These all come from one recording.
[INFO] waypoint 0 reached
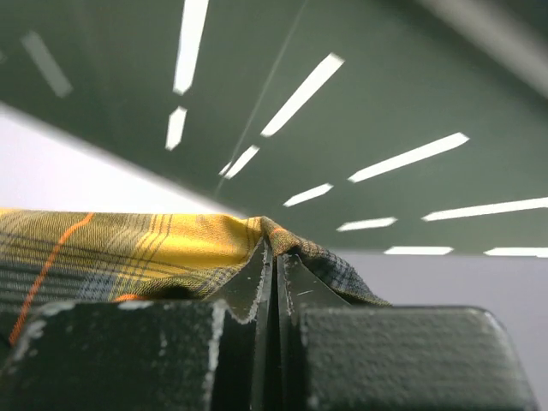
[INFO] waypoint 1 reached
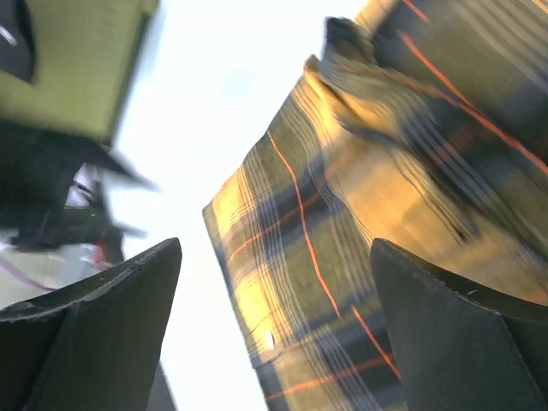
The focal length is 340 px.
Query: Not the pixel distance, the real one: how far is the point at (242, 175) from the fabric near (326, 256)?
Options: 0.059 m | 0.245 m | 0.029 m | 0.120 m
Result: 0.120 m
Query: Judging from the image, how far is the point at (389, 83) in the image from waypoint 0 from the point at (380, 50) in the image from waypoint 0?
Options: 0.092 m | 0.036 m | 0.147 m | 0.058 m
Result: 0.058 m
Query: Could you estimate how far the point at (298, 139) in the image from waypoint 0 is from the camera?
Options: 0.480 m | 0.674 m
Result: 0.674 m
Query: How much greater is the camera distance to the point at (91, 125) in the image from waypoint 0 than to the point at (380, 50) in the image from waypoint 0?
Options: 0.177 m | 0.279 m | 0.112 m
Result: 0.177 m
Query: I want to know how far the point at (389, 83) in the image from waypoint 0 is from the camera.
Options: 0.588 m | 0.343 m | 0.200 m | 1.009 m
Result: 0.588 m
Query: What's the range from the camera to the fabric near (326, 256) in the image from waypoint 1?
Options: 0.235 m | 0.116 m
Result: 0.235 m
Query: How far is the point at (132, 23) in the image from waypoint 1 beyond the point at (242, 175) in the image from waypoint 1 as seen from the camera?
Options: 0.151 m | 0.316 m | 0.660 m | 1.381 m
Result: 0.151 m
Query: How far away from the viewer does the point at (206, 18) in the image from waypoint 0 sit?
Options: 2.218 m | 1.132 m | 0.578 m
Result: 0.578 m
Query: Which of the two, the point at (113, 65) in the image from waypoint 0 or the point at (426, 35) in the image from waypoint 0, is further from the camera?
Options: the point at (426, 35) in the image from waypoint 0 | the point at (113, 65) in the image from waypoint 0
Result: the point at (113, 65) in the image from waypoint 0
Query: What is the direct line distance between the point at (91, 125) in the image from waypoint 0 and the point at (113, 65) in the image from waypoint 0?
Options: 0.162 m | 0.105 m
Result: 0.162 m
